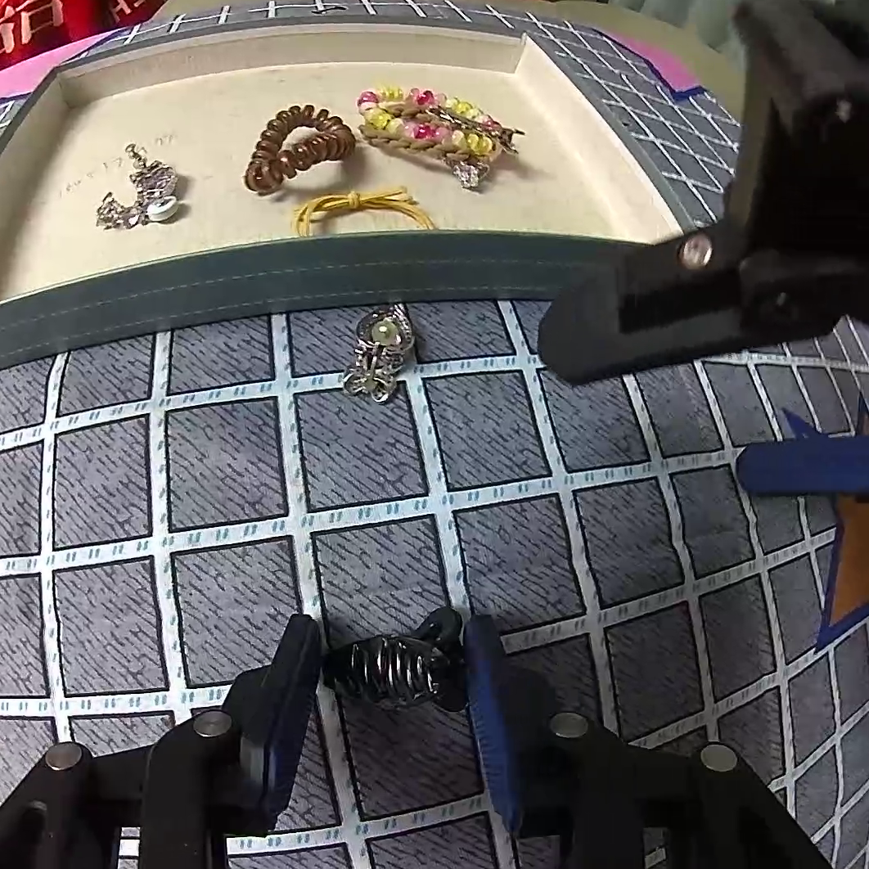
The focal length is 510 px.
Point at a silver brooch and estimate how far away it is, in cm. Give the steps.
Location: (377, 353)
Opposite edges: (356, 344), (411, 359)
Span in the image = √((411 − 356)² + (359 − 344)²) = 57 px
Real span ≈ 1.8 cm
Depth = focal length × real span / span in the image = 510 × 1.8 / 57 = 16.1 cm
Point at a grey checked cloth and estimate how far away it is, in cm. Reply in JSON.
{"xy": [222, 513], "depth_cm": 13.6}
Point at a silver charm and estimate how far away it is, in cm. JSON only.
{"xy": [146, 201], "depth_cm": 16.0}
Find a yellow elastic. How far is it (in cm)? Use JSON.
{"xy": [362, 209], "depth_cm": 17.2}
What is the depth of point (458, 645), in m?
0.125
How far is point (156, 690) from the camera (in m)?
0.120
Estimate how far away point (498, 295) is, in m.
0.167
